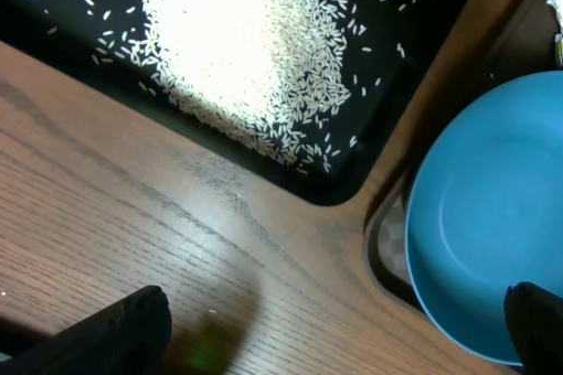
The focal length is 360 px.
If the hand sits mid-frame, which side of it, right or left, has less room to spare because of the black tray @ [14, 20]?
Left.
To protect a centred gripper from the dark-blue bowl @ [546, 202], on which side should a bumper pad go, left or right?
Right.
